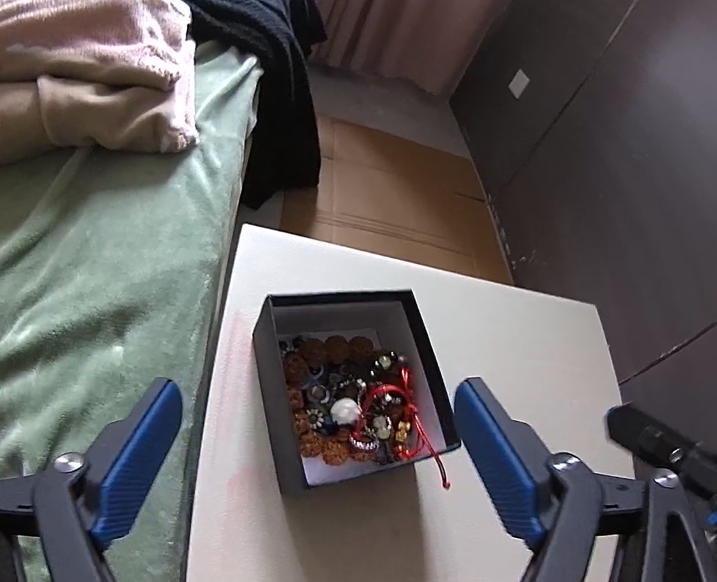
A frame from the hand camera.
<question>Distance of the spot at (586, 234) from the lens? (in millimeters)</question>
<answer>846mm</answer>
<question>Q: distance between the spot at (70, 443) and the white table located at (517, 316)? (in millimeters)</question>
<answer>400mm</answer>
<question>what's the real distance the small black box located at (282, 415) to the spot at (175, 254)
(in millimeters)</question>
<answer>159mm</answer>
